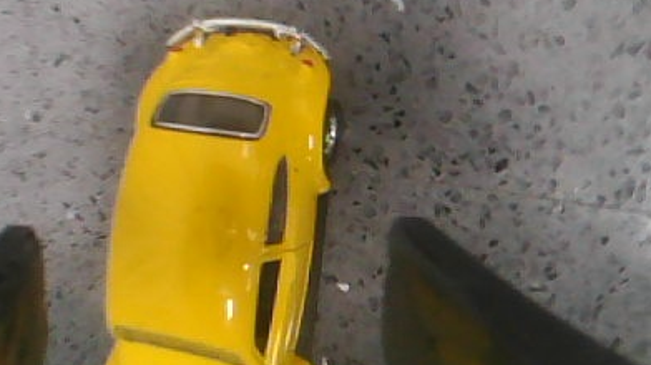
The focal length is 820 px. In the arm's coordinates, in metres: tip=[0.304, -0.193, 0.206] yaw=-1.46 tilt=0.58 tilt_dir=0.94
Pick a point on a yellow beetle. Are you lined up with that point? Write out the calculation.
Yellow beetle: pixel (215, 238)
Where the gripper would land: (354, 238)
Gap right in the picture ≈ -0.019 m
Gap up in the picture ≈ 0.003 m
Picture right, in the arm's axes = (cos(yaw), sin(yaw)) = (cos(-1.46), sin(-1.46)) = (0.111, -0.994)
Picture up, in the arm's axes = (-sin(yaw), cos(yaw)) = (0.994, 0.111)
Move = gap right * picture right + gap up * picture up = -0.019 * (0.111, -0.994) + 0.003 * (0.994, 0.111) = (0.001, 0.019) m
Goal = tip + move = (0.304, -0.193) + (0.001, 0.019) = (0.305, -0.174) m
Distance to move = sqrt(0.001^2 + 0.019^2) = 0.019 m
Lined up (within 0.02 m)? 0.019 < 0.02, so yes
